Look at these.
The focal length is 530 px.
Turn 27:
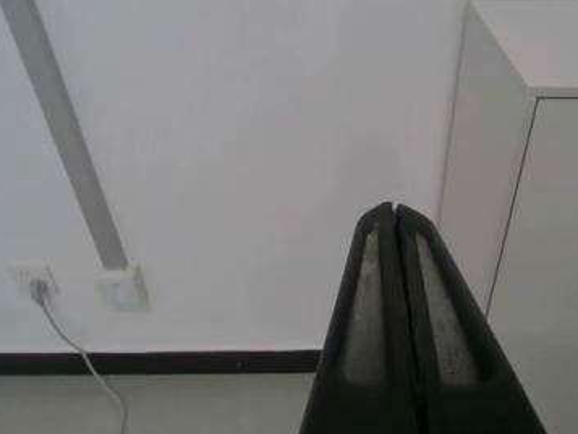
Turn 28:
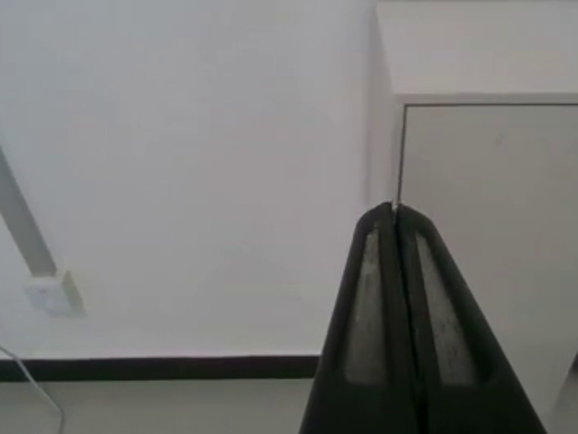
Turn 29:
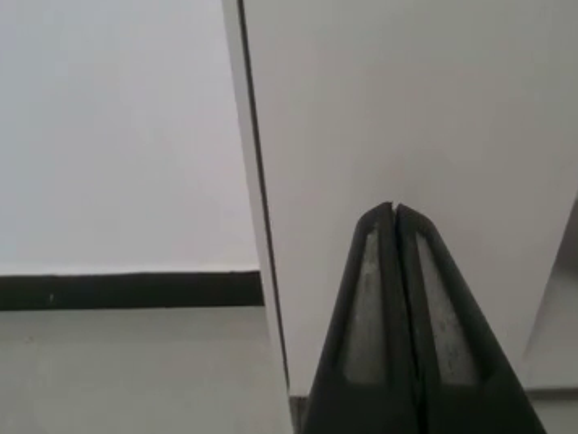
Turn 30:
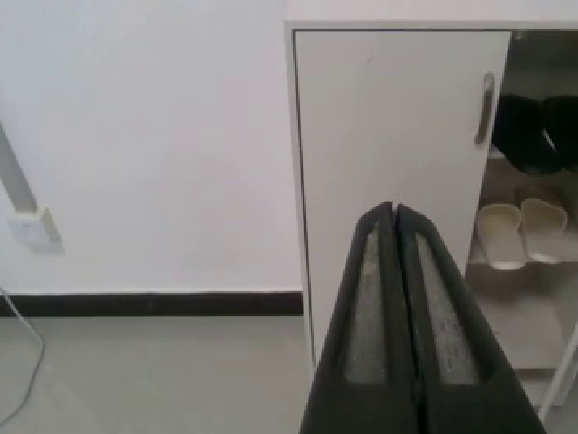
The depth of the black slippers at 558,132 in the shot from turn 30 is 87 cm.
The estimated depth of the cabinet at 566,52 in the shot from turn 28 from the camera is 55 cm.
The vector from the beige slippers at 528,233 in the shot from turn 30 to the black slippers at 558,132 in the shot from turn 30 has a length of 23 cm.
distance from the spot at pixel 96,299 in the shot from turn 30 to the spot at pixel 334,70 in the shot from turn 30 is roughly 101 cm
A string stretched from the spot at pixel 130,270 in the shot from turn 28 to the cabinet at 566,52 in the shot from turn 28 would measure 87 cm.
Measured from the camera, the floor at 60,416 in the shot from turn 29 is 83 cm away.
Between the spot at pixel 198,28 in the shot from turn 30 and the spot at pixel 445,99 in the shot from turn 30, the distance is 51 cm.
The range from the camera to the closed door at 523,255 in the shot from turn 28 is 60 cm.
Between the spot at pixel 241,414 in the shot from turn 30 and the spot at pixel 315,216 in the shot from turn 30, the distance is 61 cm.
